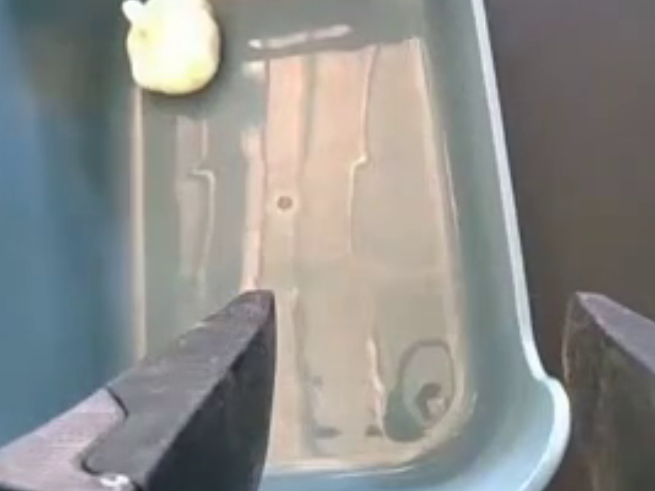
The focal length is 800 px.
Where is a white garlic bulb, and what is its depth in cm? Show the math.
Position in the image: (172, 40)
Endpoints: (129, 47), (219, 40)
Size in the image = sqrt((219 - 129)^2 + (47 - 40)^2) = 90 px
True size: about 3.1 cm
Depth = focal length * true size / size in the image = 800 * 3.1 / 90 = 27.6 cm
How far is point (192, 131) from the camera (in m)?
0.28
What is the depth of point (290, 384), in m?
0.25
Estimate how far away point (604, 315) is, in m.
0.10
